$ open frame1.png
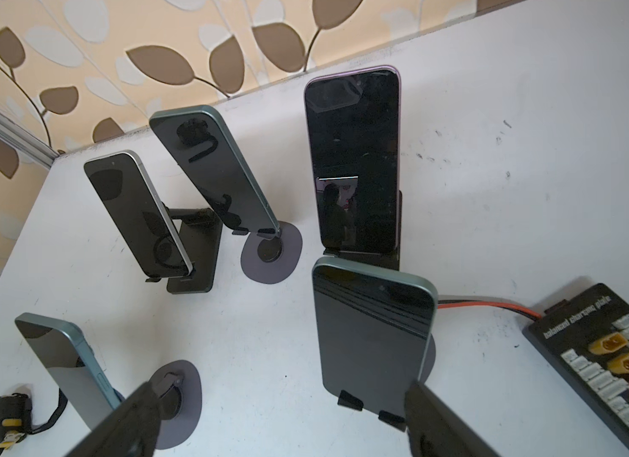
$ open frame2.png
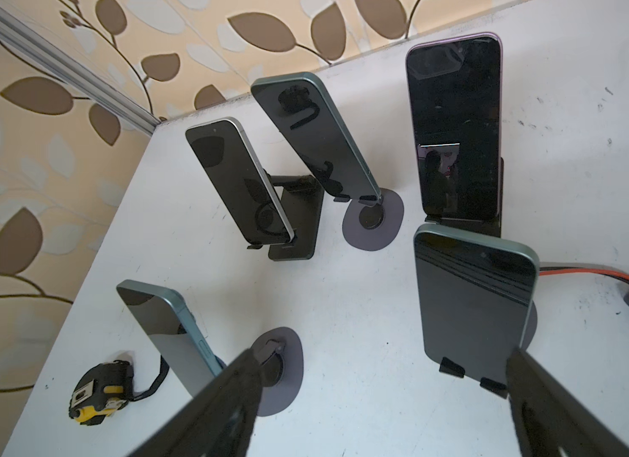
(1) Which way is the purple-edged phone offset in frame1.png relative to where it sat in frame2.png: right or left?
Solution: left
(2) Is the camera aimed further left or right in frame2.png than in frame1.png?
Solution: left
